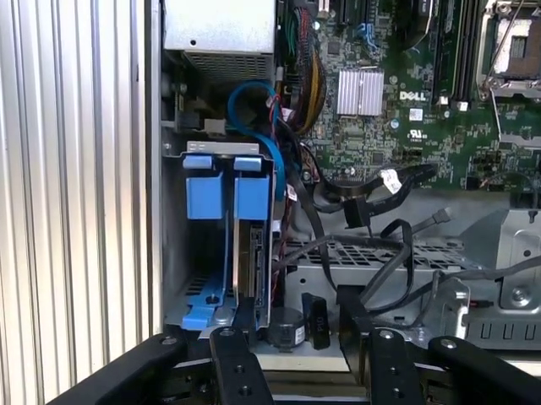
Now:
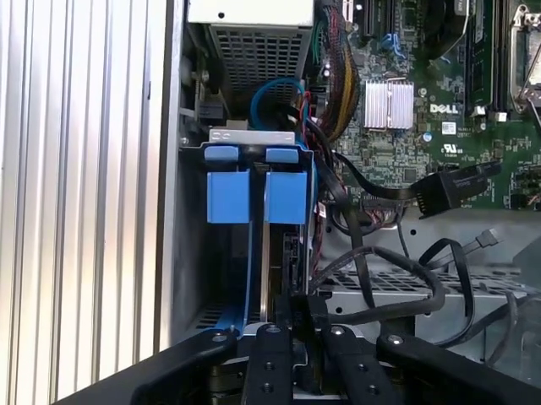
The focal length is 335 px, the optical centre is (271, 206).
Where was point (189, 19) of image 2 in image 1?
[165, 46]
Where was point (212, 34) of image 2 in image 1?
[186, 55]
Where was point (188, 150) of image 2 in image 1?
[170, 158]
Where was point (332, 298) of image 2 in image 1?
[297, 271]
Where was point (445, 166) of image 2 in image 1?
[409, 151]
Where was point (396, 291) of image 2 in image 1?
[353, 265]
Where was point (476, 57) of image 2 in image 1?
[444, 47]
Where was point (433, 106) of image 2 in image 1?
[402, 93]
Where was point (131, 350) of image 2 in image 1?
[134, 306]
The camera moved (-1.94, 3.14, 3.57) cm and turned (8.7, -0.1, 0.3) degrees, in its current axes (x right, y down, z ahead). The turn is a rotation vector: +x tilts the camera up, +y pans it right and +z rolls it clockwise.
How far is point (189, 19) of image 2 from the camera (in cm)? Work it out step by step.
Same point in image 1: (165, 46)
Lens distortion: small
Corrected for the turn = (165, 46) rotated by (-8.7, 0.1, -0.3) degrees = (171, 105)
Shift in y = 105 − 19 = 86 px
Pixels from centre = 105 − 206 = -101 px
Depth = (focal length × move down − pixels from centre × move ahead) / shift = (335 × 3.14 − (-101) × 3.57) / 86 = (1051.9 − (-360.57)) / 86 = 1412.47 / 86 = 16.4 cm
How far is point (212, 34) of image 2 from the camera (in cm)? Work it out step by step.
Same point in image 1: (186, 55)
Lens distortion: small
Corrected for the turn = (186, 55) rotated by (-8.7, 0.1, -0.3) degrees = (191, 113)
Shift in y = 113 − 34 = 79 px
Pixels from centre = 113 − 206 = -93 px
Depth = (focal length × move down − pixels from centre × move ahead) / shift = (335 × 3.14 − (-93) × 3.57) / 79 = (1051.9 − (-332.01)) / 79 = 1383.91 / 79 = 17.5 cm
